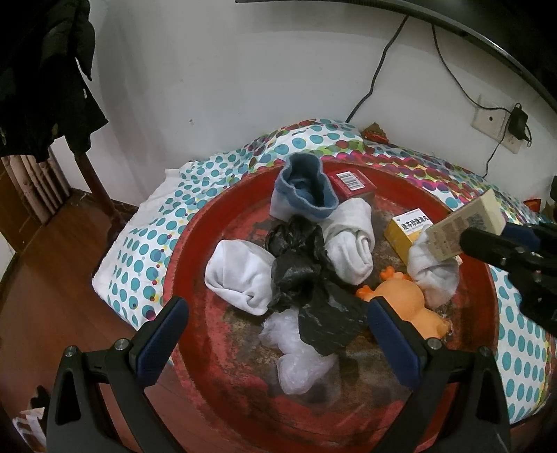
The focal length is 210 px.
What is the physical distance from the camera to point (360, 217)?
18.0cm

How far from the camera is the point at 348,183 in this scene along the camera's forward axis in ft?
0.73

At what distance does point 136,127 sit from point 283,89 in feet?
2.00

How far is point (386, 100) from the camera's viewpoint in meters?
0.35

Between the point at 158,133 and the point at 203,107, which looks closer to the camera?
the point at 203,107

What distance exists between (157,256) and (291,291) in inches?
12.24

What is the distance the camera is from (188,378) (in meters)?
0.10

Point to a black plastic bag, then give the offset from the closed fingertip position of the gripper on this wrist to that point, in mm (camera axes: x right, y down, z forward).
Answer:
[306,275], offset (18, -11, -1)

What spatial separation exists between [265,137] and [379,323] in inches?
20.17

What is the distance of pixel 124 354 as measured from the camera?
5.4 cm

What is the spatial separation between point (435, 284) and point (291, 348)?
0.12m

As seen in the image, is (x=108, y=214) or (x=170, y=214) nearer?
(x=170, y=214)

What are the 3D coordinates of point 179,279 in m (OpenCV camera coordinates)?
(-0.081, 0.036, 0.163)

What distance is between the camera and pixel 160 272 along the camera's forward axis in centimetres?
33.8

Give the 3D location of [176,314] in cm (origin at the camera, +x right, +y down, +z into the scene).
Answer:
(-4.8, 3.7, 8.9)

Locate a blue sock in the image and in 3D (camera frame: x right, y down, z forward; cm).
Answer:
(306,188), at (2.6, -4.3, 18.6)

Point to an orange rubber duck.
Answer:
(400, 303)

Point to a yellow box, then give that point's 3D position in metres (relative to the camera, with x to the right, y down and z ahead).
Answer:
(407,229), at (0.137, -0.007, 0.197)

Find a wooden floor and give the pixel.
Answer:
(52, 278)

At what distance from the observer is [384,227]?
24.0 centimetres

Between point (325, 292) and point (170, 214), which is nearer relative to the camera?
point (325, 292)

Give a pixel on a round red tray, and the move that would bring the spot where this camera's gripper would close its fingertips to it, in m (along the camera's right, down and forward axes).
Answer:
(216, 369), offset (-0.048, 0.070, 0.011)

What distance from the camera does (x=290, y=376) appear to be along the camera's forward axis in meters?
0.11
